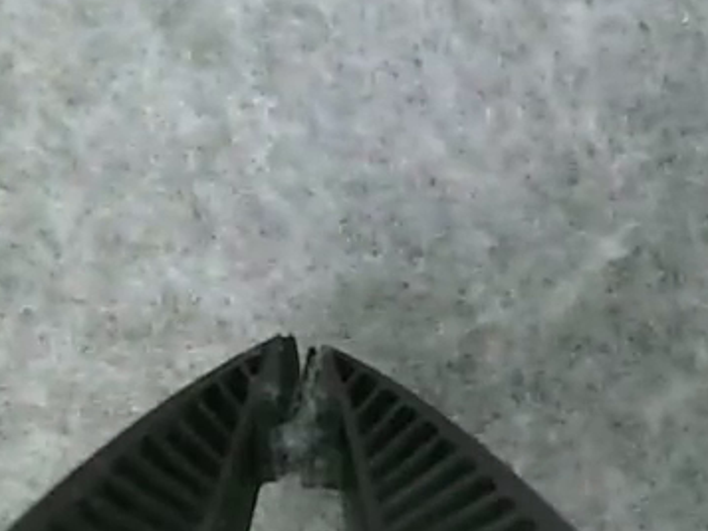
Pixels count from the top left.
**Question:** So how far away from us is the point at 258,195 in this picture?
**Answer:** 13.5 centimetres

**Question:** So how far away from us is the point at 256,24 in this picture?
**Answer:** 13.6 centimetres

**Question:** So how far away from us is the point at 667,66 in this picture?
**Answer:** 13.9 centimetres

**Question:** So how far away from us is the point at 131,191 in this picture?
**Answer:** 13.4 centimetres

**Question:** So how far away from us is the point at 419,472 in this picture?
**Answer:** 10.7 centimetres

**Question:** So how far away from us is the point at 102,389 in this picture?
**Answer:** 13.3 centimetres

